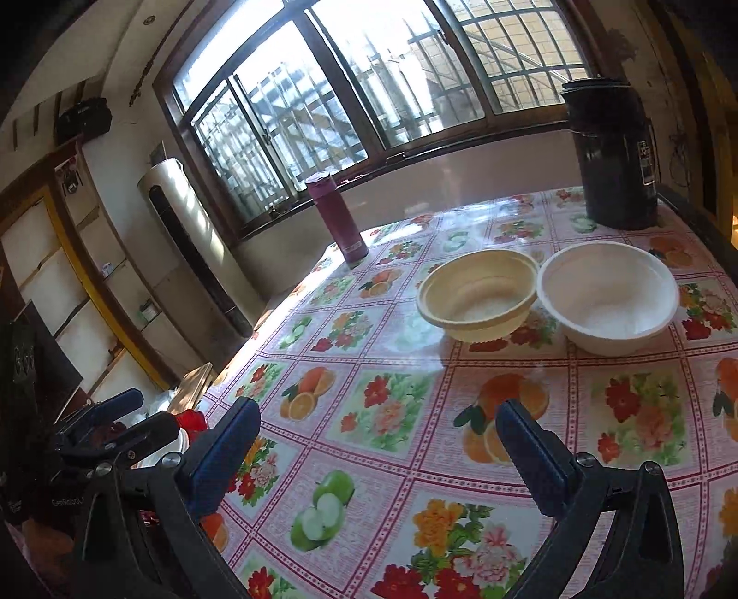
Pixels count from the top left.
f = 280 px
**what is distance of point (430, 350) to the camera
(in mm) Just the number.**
318

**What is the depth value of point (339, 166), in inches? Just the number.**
58.0

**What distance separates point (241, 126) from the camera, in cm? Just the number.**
143.2

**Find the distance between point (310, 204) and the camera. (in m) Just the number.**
1.544

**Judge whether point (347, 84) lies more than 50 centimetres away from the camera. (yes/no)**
Yes

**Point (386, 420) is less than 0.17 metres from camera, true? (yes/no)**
No

